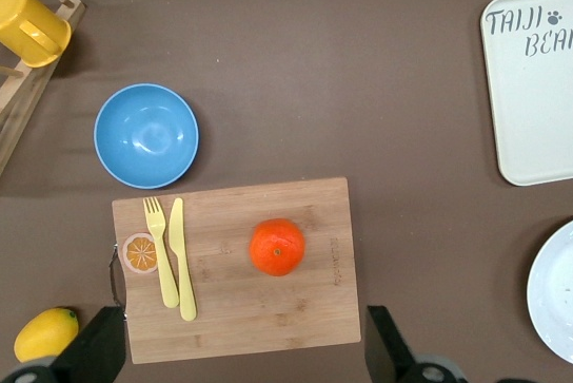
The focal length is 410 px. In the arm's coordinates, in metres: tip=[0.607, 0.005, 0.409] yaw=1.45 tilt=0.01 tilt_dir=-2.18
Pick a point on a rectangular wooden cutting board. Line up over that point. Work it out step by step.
Rectangular wooden cutting board: pixel (253, 311)
Spot straight below the gripper: (268, 179)
Gap right in the picture ≈ -0.025 m
Gap up in the picture ≈ -0.186 m
Picture right, in the arm's axes = (cos(yaw), sin(yaw)) = (cos(1.45), sin(1.45)) = (0.121, 0.993)
Picture up, in the arm's axes = (-sin(yaw), cos(yaw)) = (-0.993, 0.121)
Move = gap right × picture right + gap up × picture up = -0.025 × (0.121, 0.993) + (-0.186) × (-0.993, 0.121) = (0.182, -0.047) m
Target = tip + move = (0.607, 0.005) + (0.182, -0.047) = (0.789, -0.042) m
Distance to move = √(0.182² + (-0.047)²) = 0.188 m
Lined up before moving (within 0.02 m)? 0.188 ≥ 0.02, so no
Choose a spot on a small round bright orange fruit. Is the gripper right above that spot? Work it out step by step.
Small round bright orange fruit: pixel (276, 245)
Spot straight below the gripper: (268, 179)
Gap right in the picture ≈ 0.010 m
Gap up in the picture ≈ -0.073 m
Picture right, in the arm's axes = (cos(yaw), sin(yaw)) = (cos(1.45), sin(1.45)) = (0.121, 0.993)
Picture up, in the arm's axes = (-sin(yaw), cos(yaw)) = (-0.993, 0.121)
Move = gap right × picture right + gap up × picture up = 0.010 × (0.121, 0.993) + (-0.073) × (-0.993, 0.121) = (0.074, 0.001) m
Target = tip + move = (0.607, 0.005) + (0.074, 0.001) = (0.681, 0.006) m
Distance to move = √(0.074² + 0.001²) = 0.074 m
Lined up (within 0.02 m)? 0.074 ≥ 0.02, so no
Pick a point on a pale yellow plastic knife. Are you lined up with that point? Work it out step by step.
Pale yellow plastic knife: pixel (176, 225)
Spot straight below the gripper: (268, 179)
Gap right in the picture ≈ -0.129 m
Gap up in the picture ≈ -0.059 m
Picture right, in the arm's axes = (cos(yaw), sin(yaw)) = (cos(1.45), sin(1.45)) = (0.121, 0.993)
Picture up, in the arm's axes = (-sin(yaw), cos(yaw)) = (-0.993, 0.121)
Move = gap right × picture right + gap up × picture up = -0.129 × (0.121, 0.993) + (-0.059) × (-0.993, 0.121) = (0.043, -0.135) m
Target = tip + move = (0.607, 0.005) + (0.043, -0.135) = (0.650, -0.130) m
Distance to move = √(0.043² + (-0.135)²) = 0.142 m
Lined up (within 0.02 m)? 0.142 ≥ 0.02, so no
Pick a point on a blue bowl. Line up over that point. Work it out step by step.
Blue bowl: pixel (145, 135)
Spot straight below the gripper: (268, 179)
Gap right in the picture ≈ -0.167 m
Gap up in the picture ≈ 0.066 m
Picture right, in the arm's axes = (cos(yaw), sin(yaw)) = (cos(1.45), sin(1.45)) = (0.121, 0.993)
Picture up, in the arm's axes = (-sin(yaw), cos(yaw)) = (-0.993, 0.121)
Move = gap right × picture right + gap up × picture up = -0.167 × (0.121, 0.993) + 0.066 × (-0.993, 0.121) = (-0.086, -0.158) m
Target = tip + move = (0.607, 0.005) + (-0.086, -0.158) = (0.521, -0.153) m
Distance to move = √((-0.086)² + (-0.158)²) = 0.180 m
Lined up before moving (within 0.02 m)? 0.180 ≥ 0.02, so no
